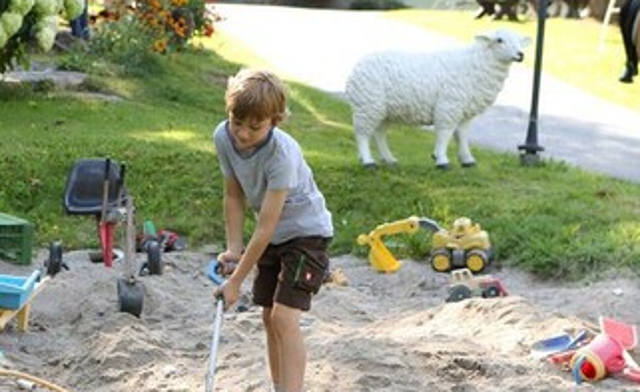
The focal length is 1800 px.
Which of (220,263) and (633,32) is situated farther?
(633,32)

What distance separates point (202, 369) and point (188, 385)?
35 cm

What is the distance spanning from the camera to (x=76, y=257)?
42.0 feet

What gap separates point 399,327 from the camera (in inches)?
443

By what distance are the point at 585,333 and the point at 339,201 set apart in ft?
14.6

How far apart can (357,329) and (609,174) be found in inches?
266

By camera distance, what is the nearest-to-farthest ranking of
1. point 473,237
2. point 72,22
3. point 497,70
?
point 473,237
point 497,70
point 72,22

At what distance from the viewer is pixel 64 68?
2178 cm

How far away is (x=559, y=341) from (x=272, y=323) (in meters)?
2.58

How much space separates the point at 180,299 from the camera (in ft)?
38.4

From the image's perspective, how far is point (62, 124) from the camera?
1713cm

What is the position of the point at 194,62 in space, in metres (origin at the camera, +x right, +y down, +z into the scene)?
(-1.67, -1.78, 23.92)

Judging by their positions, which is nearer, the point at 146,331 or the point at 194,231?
the point at 146,331

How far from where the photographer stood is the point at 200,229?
45.6ft

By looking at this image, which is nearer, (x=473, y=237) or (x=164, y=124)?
(x=473, y=237)

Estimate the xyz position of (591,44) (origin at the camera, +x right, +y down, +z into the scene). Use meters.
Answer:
(4.41, -2.47, 29.57)

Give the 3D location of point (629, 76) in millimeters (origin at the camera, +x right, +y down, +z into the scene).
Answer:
(3081, -1196, 18161)

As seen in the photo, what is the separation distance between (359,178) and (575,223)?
7.25 ft

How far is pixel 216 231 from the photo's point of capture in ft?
45.7

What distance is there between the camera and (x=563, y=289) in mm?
12448

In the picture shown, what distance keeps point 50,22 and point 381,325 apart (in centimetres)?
877

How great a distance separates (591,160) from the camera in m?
18.5

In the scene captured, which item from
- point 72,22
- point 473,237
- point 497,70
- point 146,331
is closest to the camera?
point 146,331
